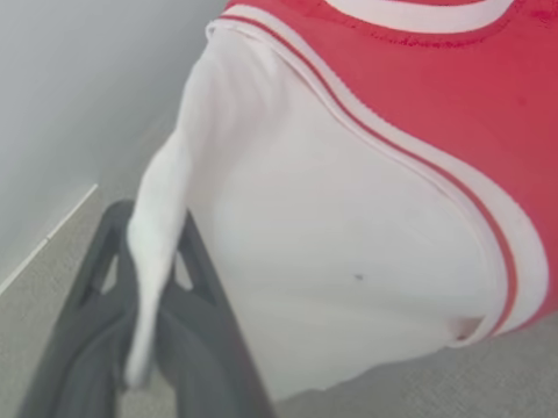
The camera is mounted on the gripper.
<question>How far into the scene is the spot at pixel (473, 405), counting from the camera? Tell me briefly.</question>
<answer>The distance from the camera to the spot at pixel (473, 405) is 30 cm.</answer>
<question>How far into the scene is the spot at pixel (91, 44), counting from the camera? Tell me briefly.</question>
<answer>The distance from the camera to the spot at pixel (91, 44) is 52 cm.</answer>
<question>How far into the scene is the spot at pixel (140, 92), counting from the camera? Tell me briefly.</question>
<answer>The distance from the camera to the spot at pixel (140, 92) is 61 cm.</answer>
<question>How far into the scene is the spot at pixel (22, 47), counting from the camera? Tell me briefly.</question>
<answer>The distance from the camera to the spot at pixel (22, 47) is 47 cm.</answer>
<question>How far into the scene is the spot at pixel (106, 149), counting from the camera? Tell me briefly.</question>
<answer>The distance from the camera to the spot at pixel (106, 149) is 62 cm.</answer>
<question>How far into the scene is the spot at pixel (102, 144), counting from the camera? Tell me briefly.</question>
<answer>The distance from the camera to the spot at pixel (102, 144) is 61 cm.</answer>
